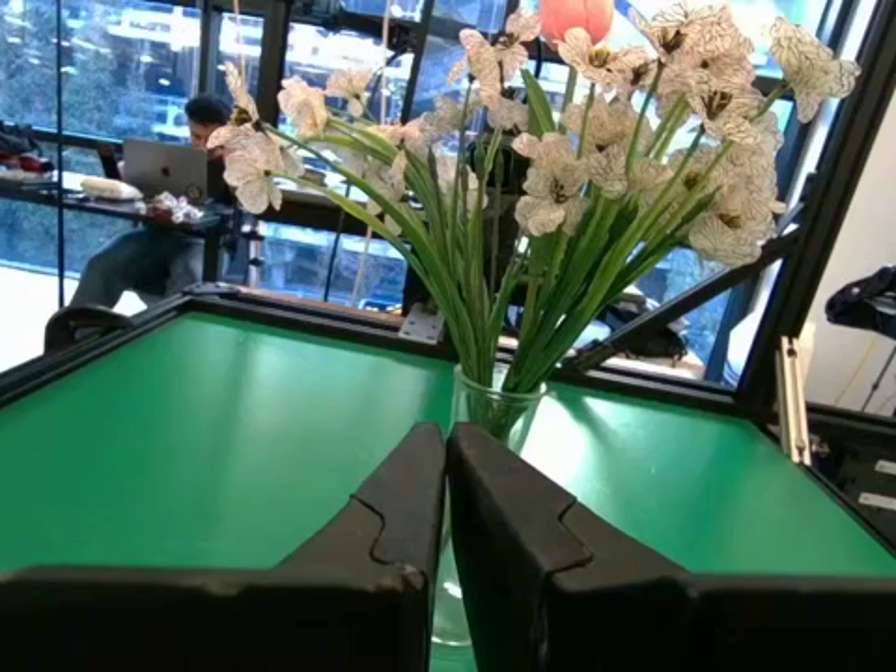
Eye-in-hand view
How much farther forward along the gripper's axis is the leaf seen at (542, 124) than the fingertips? 17.2 centimetres.
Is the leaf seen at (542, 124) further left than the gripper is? No.
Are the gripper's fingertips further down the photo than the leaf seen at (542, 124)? Yes.
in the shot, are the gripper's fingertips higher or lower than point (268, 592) Higher.
